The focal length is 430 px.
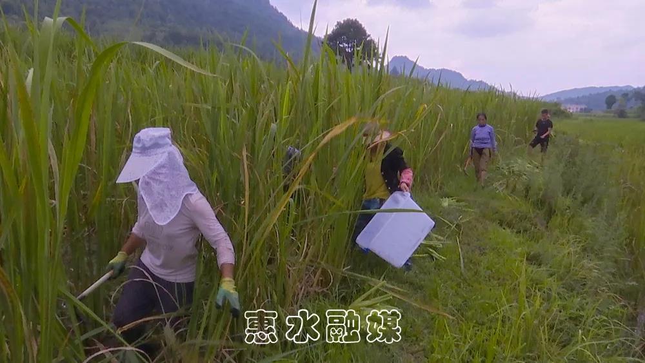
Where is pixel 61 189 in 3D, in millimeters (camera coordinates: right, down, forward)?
(-564, 17, 926)

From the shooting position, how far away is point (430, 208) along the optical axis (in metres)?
4.05

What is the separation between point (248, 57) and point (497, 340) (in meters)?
1.93

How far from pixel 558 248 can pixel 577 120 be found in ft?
66.1

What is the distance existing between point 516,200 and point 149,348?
399cm

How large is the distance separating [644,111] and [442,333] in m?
32.5

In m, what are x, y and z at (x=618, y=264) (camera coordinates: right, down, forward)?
(2.26, 0.64, 3.28)

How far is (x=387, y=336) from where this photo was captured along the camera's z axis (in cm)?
213

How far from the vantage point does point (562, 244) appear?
11.7ft

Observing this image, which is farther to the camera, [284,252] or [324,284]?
[324,284]

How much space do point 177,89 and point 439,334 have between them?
1857mm

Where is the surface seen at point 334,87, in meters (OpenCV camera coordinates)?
(0.06, -0.50, 2.30)

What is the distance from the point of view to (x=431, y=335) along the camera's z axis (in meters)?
2.21

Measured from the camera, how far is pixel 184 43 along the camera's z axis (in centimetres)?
652

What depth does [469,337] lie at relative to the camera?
2156mm

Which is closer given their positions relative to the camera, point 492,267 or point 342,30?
point 492,267

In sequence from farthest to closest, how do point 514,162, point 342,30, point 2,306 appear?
point 342,30 → point 514,162 → point 2,306

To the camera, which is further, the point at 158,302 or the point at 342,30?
the point at 342,30

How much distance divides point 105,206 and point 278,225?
65 cm

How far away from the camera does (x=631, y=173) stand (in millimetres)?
5777

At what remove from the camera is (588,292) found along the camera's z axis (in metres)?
2.84

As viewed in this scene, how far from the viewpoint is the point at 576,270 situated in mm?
3074

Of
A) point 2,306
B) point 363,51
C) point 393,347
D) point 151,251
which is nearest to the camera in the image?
point 2,306
